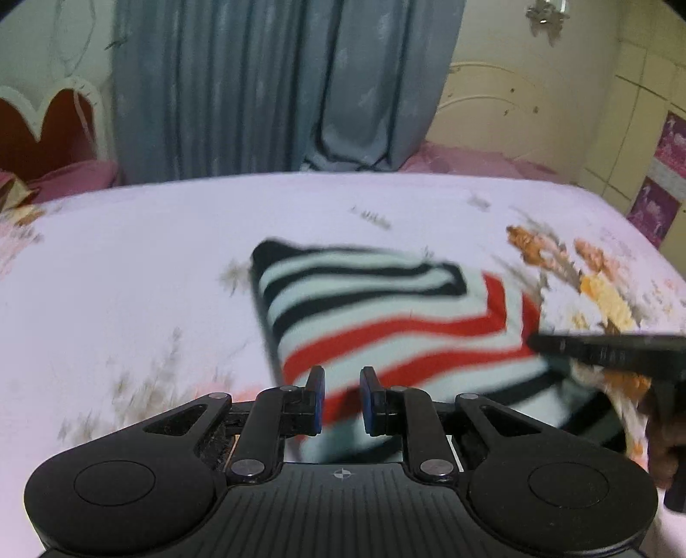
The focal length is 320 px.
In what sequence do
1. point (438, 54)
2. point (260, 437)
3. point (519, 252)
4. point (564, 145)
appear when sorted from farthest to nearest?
point (564, 145) → point (438, 54) → point (519, 252) → point (260, 437)

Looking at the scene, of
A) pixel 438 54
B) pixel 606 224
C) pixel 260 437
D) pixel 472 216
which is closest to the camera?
pixel 260 437

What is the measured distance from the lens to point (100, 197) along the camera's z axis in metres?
0.39

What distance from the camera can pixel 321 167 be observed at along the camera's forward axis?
1.42 m

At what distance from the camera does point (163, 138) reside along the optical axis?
44.71 inches

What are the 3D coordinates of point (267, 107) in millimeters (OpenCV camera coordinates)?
(-325, -745, 1239)

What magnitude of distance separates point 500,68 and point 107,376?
2076 mm

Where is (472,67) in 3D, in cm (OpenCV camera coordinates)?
(69.0, -115.0, 137.3)

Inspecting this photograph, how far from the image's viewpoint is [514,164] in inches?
70.00

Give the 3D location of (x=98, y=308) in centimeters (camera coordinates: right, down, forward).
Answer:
(-22.8, 2.5, 23.9)

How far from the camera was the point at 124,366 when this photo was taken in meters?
0.20

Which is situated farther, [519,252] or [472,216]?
[472,216]

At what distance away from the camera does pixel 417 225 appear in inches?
17.06

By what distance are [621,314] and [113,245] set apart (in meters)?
0.70

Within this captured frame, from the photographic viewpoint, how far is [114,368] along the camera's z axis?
200 millimetres

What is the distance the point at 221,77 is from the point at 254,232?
3.678 feet

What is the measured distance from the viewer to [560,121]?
173.2 cm

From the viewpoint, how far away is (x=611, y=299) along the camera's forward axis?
37.7cm

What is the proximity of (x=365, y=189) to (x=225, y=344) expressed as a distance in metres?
0.34

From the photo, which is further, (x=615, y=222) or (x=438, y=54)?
(x=438, y=54)

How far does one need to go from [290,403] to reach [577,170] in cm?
295.8

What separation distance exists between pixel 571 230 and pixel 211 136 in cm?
133.0

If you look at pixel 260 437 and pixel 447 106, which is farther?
pixel 447 106
